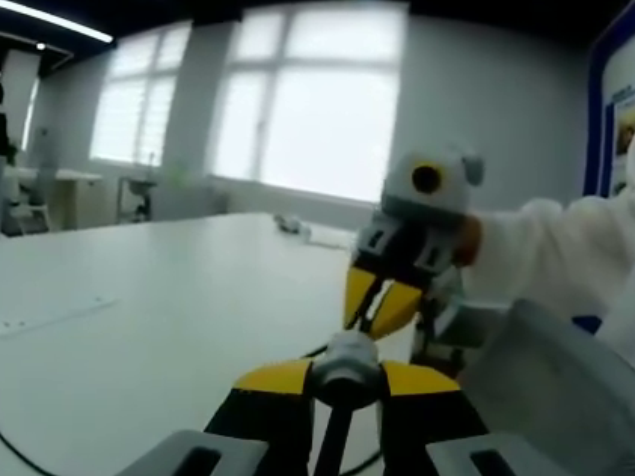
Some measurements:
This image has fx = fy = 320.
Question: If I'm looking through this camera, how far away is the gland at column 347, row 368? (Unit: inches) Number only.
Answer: 3.7

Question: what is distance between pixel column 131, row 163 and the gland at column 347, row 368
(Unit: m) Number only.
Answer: 3.958

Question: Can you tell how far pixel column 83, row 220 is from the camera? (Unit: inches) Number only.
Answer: 108.7

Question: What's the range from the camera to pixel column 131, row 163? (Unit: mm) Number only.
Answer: 3247

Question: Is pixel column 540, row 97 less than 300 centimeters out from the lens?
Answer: yes

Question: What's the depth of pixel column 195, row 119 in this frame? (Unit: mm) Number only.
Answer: 2875

